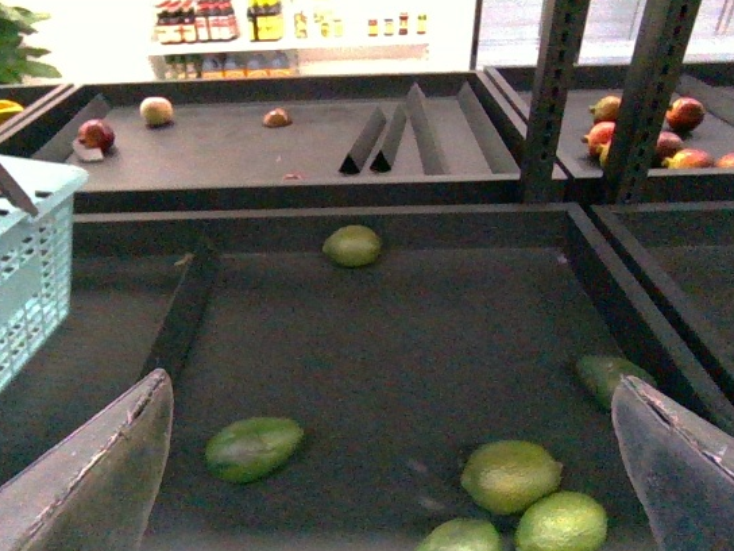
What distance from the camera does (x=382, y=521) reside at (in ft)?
1.624

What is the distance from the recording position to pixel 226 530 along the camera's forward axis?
1.596 feet

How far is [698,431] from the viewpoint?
0.082 metres

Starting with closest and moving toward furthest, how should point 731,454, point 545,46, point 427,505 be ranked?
point 731,454, point 427,505, point 545,46

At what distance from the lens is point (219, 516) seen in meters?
0.497

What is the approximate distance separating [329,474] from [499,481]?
0.166 m

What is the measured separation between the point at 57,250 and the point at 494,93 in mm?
1048

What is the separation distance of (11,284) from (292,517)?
35.7 centimetres

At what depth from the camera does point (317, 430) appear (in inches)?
23.14

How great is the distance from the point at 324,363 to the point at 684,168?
2.376ft

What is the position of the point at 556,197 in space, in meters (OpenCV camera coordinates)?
(0.318, -0.131, 0.912)

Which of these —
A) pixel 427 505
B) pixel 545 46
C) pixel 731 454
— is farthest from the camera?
pixel 545 46

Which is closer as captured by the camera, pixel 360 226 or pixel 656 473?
pixel 656 473

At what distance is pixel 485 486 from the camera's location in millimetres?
484

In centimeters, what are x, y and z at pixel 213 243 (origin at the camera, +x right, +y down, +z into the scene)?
(-25.4, -5.3, 88.0)

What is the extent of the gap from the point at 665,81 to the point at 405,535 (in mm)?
703

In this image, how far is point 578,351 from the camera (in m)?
0.697

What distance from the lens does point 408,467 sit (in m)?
0.545

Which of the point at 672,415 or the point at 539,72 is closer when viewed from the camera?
the point at 672,415

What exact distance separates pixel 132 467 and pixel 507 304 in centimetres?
74.3

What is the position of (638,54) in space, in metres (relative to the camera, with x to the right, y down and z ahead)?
(0.388, -0.316, 0.773)

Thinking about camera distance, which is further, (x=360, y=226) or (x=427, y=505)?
(x=360, y=226)

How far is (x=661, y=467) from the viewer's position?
3.43 inches
